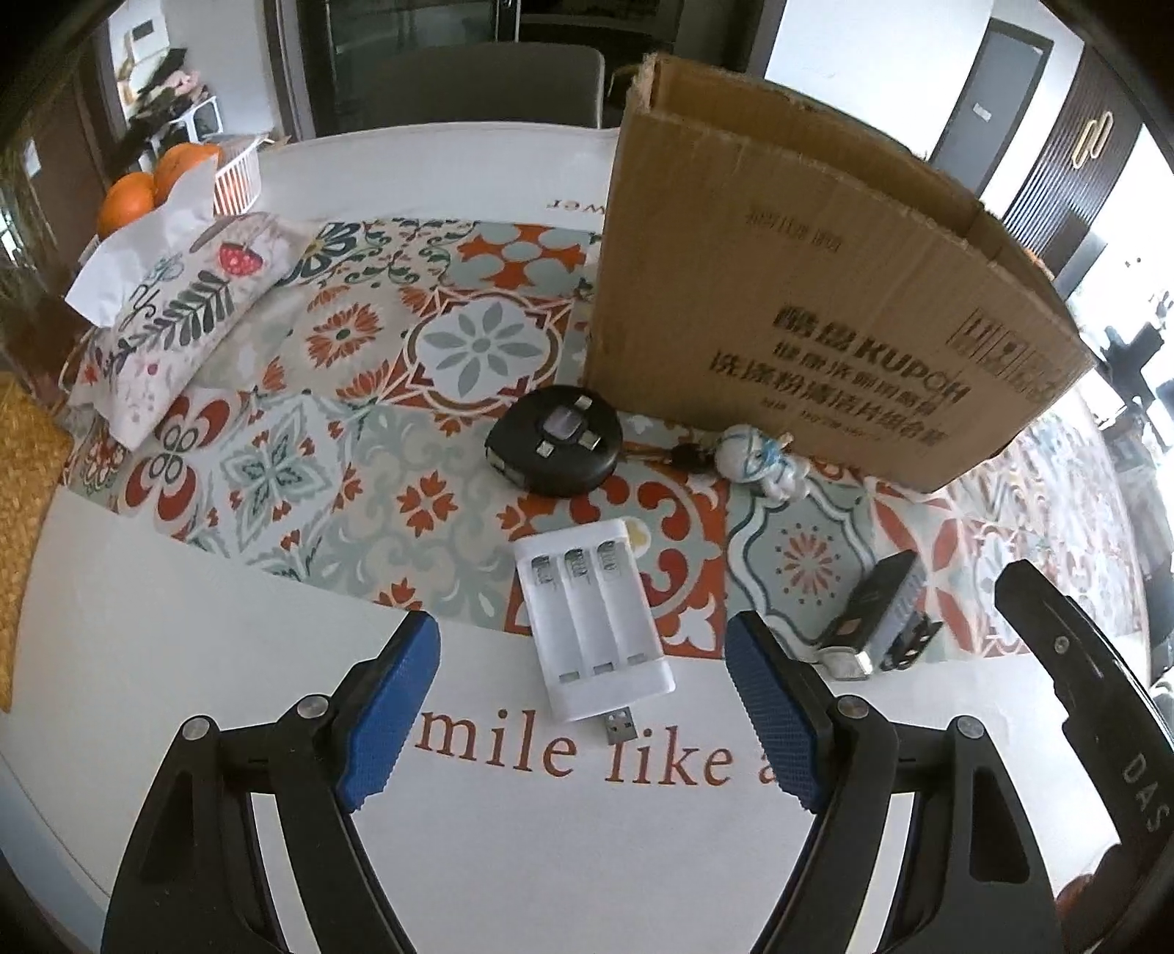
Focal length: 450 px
With the gripper opened to 100 millimeters, will the white battery charger fit between the fingers? (yes/no)
Yes.
How far does the tall cardboard box lie from the point of view of this shot?
About 129 millimeters.
how far away is the tall cardboard box at <792, 276> from the pale round figurine at <748, 455>
About 85 millimeters.
